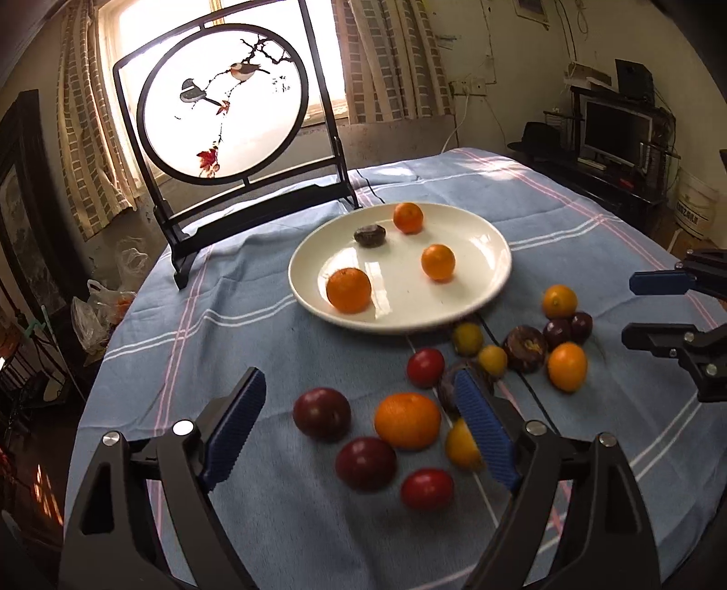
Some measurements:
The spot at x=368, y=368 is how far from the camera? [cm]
Around 23.6 centimetres.

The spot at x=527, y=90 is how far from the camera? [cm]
Around 94.1 centimetres.

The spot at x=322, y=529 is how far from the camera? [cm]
Around 13.4 centimetres.

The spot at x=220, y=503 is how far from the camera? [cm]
Around 14.9 centimetres.

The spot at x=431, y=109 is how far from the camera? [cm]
Around 87.9 centimetres.

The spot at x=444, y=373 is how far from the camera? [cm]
Around 19.7 centimetres.

